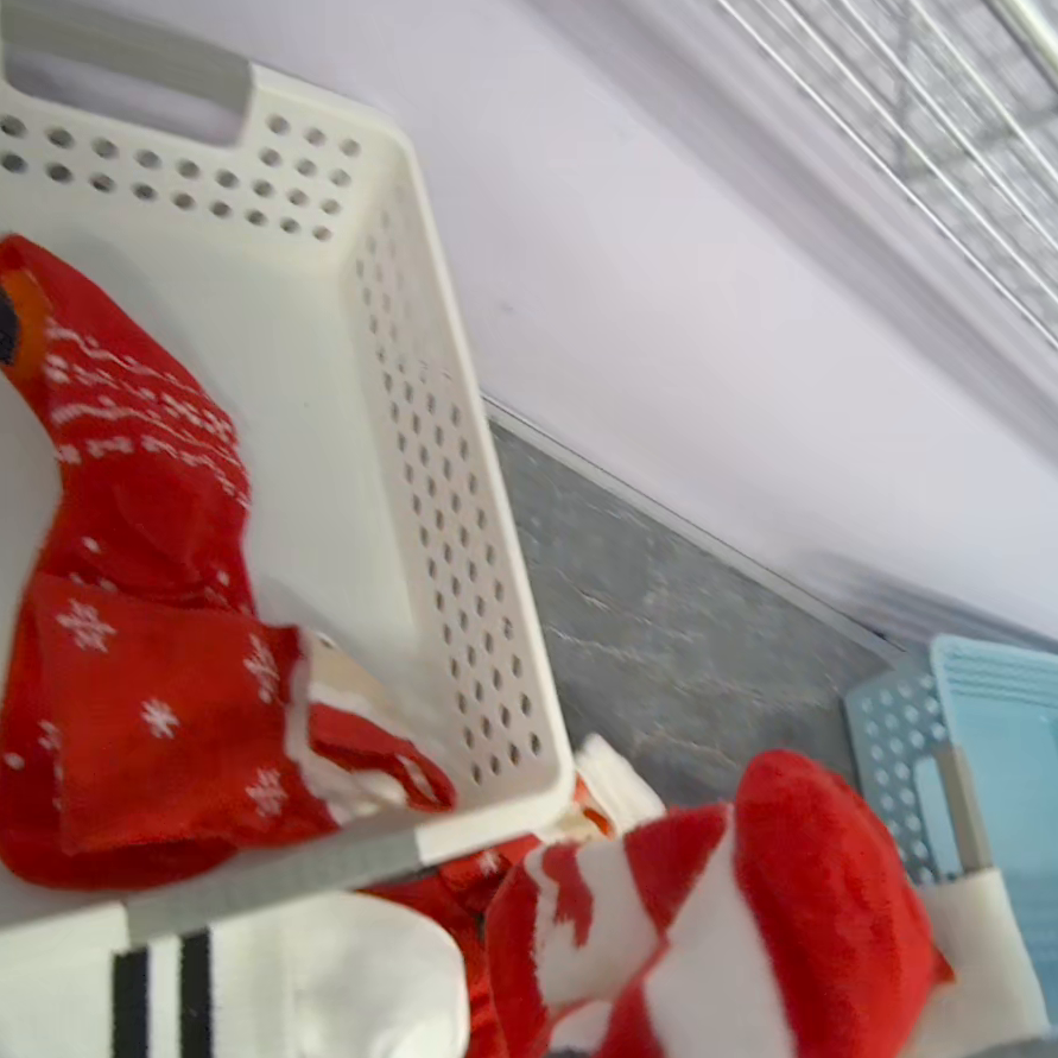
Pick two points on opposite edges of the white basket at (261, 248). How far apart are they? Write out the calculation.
Physical size ~ 29.5 cm
Edges: (115, 18), (167, 933)
Apparent size = sqrt((167 - 115)**2 + (933 - 18)**2) = 916 px
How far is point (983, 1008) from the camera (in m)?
0.41
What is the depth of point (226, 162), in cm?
33.6
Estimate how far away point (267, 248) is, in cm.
37.3
